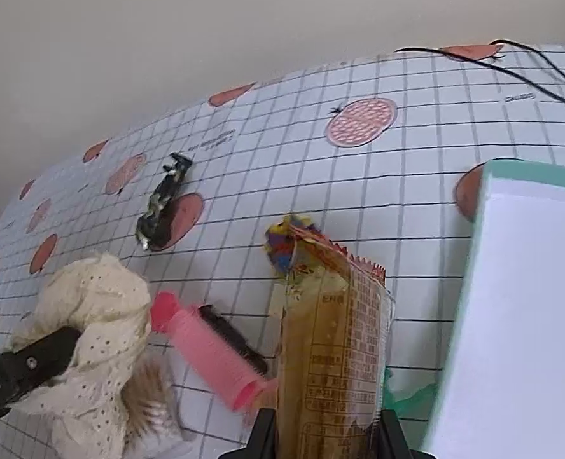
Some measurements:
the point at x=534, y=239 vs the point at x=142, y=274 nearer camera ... The point at x=534, y=239.
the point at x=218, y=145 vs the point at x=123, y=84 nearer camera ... The point at x=218, y=145.
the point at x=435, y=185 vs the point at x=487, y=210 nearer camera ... The point at x=487, y=210.
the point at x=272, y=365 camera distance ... 242 millimeters.
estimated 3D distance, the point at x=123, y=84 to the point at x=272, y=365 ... 533 millimeters.
